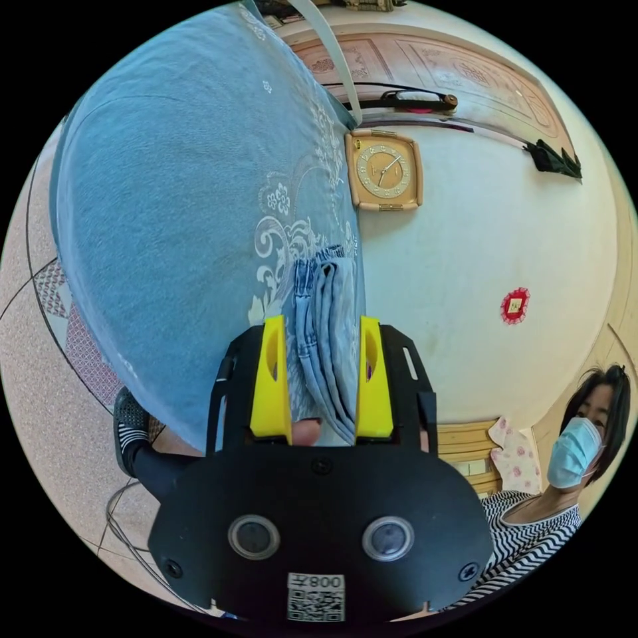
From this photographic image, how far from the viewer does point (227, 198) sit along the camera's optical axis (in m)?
0.141

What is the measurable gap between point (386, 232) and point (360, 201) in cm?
31.6

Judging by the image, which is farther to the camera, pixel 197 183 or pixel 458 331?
pixel 458 331

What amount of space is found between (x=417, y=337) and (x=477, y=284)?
0.662 meters

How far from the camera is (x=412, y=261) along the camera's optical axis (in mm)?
1164

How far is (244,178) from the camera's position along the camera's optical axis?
0.518 ft

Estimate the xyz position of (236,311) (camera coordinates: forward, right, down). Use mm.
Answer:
(175, -86, -14)

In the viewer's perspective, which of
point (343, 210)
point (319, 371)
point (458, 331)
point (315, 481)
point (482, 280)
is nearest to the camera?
point (315, 481)

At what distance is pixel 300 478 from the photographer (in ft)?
0.144

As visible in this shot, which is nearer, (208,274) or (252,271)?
(208,274)

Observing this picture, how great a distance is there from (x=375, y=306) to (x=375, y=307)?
0.52 inches

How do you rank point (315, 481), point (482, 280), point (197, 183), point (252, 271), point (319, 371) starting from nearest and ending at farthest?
point (315, 481) < point (197, 183) < point (252, 271) < point (319, 371) < point (482, 280)

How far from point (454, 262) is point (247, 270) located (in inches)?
54.86

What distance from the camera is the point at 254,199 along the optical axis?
182 mm

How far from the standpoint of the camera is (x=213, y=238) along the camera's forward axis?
0.135 meters

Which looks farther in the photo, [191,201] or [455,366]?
[455,366]

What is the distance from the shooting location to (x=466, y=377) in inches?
62.05

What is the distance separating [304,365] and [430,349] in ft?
5.216

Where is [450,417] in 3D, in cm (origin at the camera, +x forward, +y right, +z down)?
(198.8, 174.0, 123.7)

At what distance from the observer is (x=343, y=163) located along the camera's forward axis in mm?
667

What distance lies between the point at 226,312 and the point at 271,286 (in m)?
0.089

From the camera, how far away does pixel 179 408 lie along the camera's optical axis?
0.112 metres

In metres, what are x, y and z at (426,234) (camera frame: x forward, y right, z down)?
(1.034, 0.696, -0.601)
